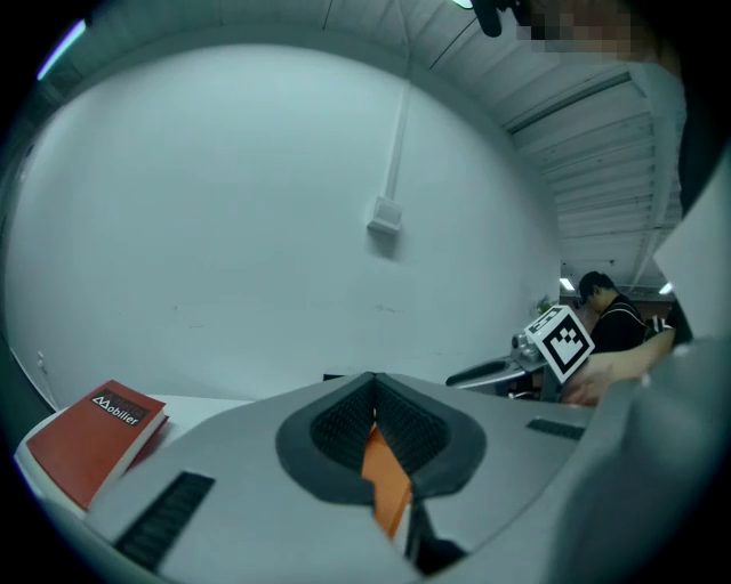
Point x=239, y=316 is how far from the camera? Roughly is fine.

15 in

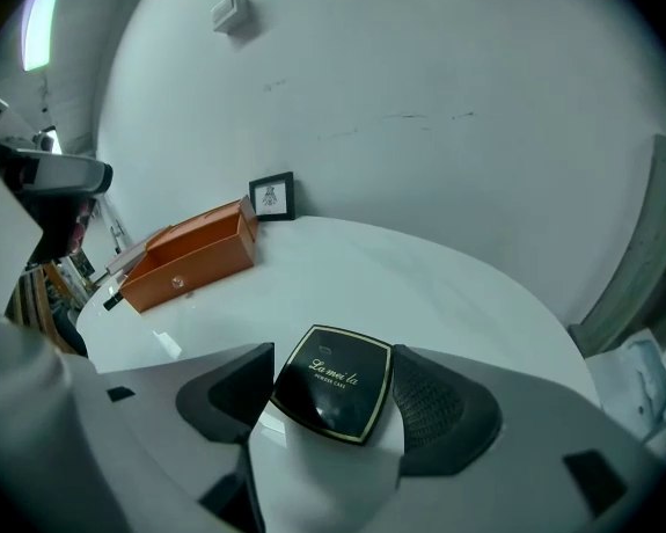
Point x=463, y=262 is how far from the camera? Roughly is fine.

7 in

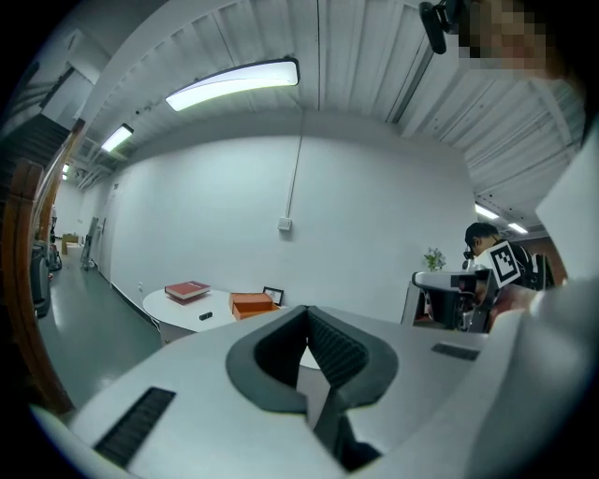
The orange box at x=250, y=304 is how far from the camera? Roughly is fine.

30 in

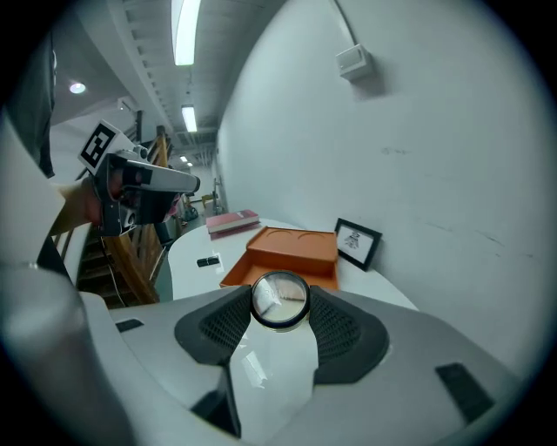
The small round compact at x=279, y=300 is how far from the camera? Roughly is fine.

4 in

